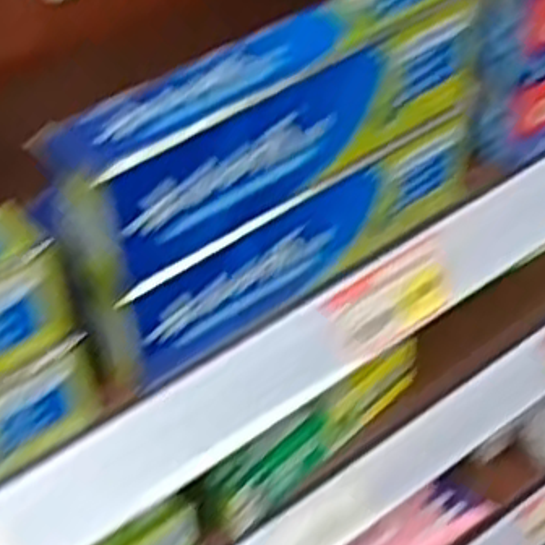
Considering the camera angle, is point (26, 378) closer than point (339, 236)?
Yes

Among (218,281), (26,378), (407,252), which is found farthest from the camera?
(407,252)

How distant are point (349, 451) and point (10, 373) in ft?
0.870

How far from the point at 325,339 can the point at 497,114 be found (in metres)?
0.148

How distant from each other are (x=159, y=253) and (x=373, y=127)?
0.112 metres

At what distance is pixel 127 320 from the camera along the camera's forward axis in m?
0.381

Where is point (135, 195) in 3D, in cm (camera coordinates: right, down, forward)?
(-4.9, -2.7, 35.1)

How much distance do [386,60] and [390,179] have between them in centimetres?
6.0

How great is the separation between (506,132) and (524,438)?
1.118 feet

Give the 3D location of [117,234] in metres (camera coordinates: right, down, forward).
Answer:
(-0.056, -0.014, 0.355)

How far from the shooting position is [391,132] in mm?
430

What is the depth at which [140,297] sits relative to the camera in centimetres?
37.7

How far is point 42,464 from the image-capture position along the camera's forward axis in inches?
15.14

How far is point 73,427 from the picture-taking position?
389 millimetres

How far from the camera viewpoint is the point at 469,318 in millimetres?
618

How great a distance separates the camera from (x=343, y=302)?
0.448 meters

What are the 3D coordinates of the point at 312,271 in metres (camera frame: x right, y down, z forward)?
(0.017, 0.000, 0.433)

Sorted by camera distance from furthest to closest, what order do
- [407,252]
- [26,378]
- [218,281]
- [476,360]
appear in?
1. [476,360]
2. [407,252]
3. [218,281]
4. [26,378]

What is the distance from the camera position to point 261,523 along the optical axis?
53.0 centimetres

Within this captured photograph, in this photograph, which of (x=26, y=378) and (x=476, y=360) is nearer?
(x=26, y=378)

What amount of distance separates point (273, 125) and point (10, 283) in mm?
116

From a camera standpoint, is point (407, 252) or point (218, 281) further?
point (407, 252)

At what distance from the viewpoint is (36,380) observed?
0.364 metres
